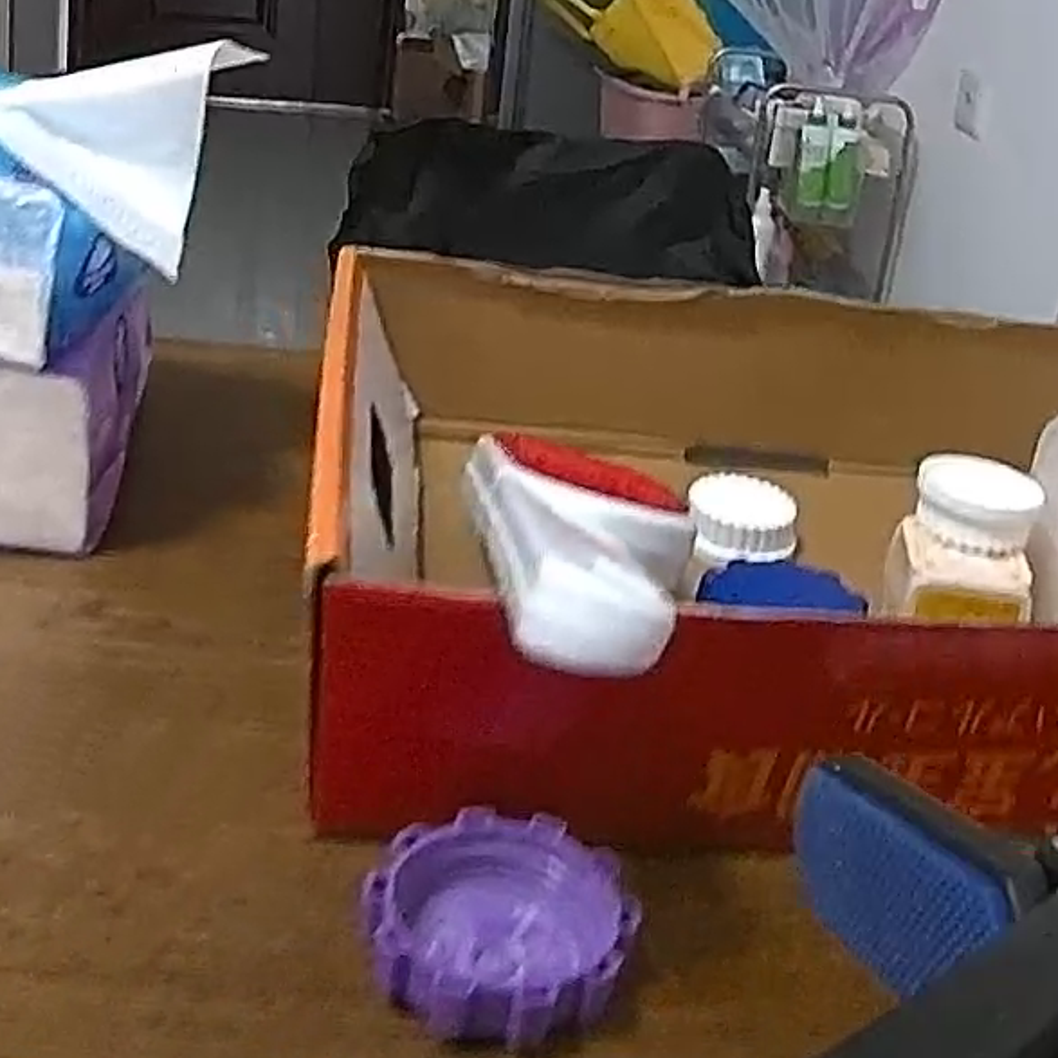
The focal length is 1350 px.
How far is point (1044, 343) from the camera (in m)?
0.491
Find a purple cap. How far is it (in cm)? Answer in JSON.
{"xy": [494, 921], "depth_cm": 27.4}
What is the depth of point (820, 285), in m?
2.060
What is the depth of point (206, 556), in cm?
42.1
